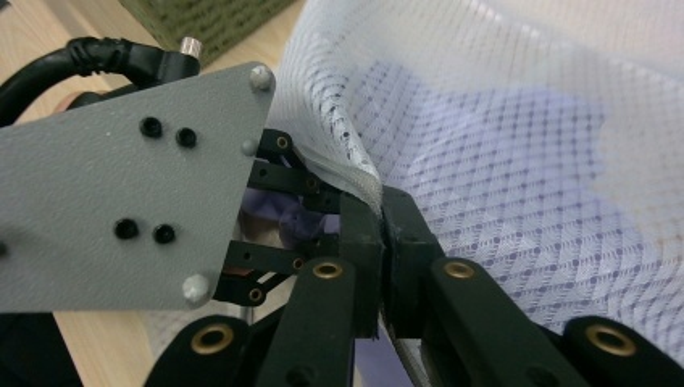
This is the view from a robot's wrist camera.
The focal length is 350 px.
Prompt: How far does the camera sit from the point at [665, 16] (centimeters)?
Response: Its depth is about 23.5cm.

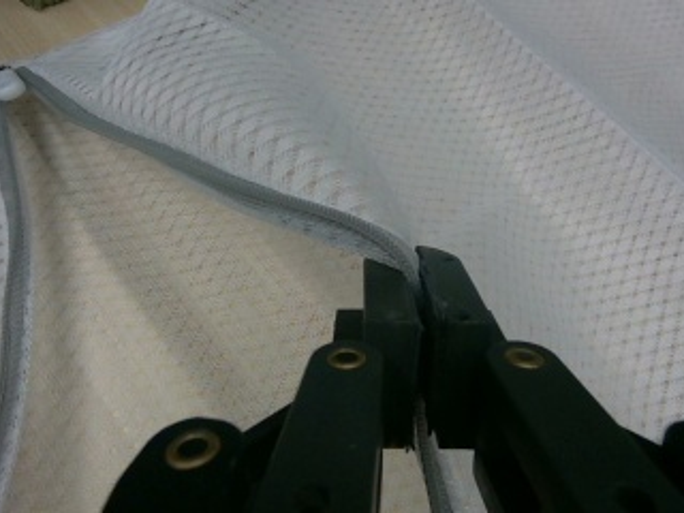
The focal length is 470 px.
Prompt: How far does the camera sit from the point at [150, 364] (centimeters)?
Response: Its depth is about 17.1cm.

